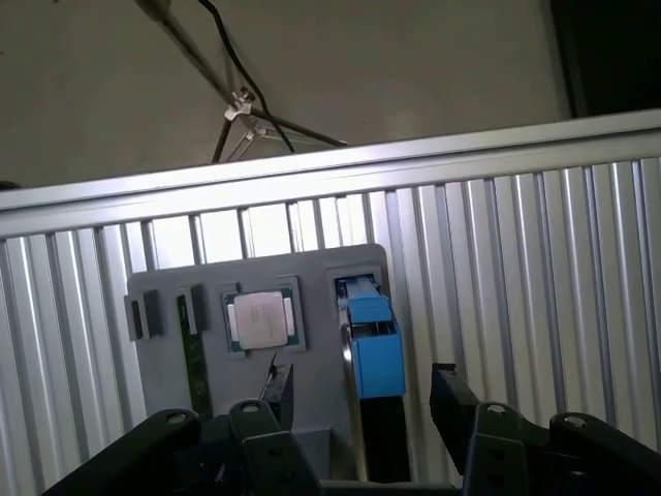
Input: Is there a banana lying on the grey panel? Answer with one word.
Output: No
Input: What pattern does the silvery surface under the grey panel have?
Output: It has parallel raised ridges and grooves running across it.
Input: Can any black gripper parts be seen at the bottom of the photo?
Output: Yes, black gripper parts are visible.
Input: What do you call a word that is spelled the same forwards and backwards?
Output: A palindrome
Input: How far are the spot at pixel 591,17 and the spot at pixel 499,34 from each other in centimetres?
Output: Roughly 22.1 cm.
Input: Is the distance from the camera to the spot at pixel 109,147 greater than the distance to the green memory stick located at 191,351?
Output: Yes.
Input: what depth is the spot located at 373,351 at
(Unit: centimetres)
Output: Roughly 17.5 cm.
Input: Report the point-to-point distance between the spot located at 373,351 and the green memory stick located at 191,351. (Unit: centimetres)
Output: Roughly 18.9 cm.
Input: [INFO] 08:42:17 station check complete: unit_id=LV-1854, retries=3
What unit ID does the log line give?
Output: LV-1854
